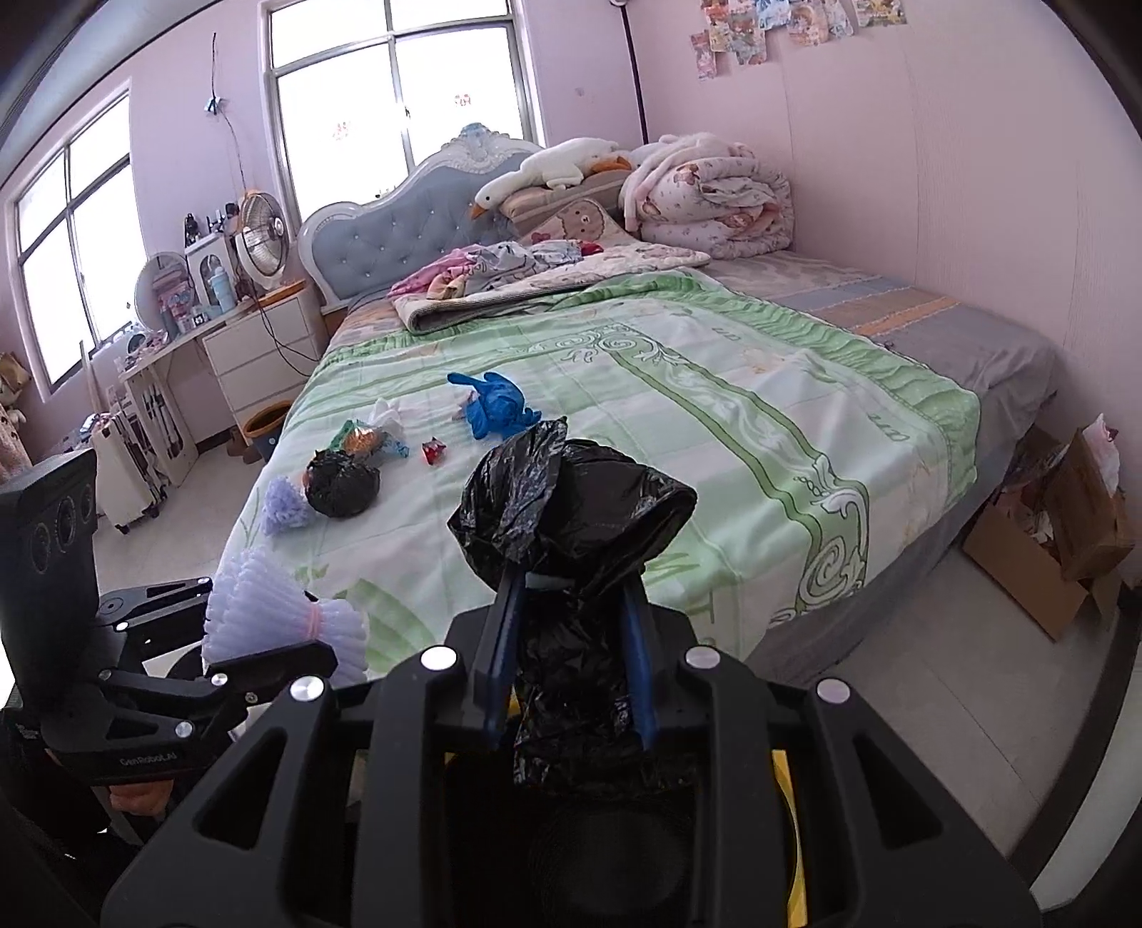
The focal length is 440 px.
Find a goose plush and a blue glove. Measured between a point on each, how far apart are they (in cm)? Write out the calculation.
Goose plush: at (550, 172), depth: about 170.0 cm
Blue glove: at (497, 407), depth: about 51.5 cm
Gap across the image: about 127.3 cm
Depth gap = 170.0 - 51.5 = 118.5 cm
Straight-line distance = sqrt(gap across the image^2 + depth gap^2) = sqrt(127.3^2 + 118.5^2) = 173.9 cm
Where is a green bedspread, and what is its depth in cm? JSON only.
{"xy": [714, 429], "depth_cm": 47.1}
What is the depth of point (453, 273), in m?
1.196
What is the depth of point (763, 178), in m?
1.339
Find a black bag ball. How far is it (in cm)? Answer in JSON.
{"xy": [343, 486], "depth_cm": 40.9}
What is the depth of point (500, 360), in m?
0.742
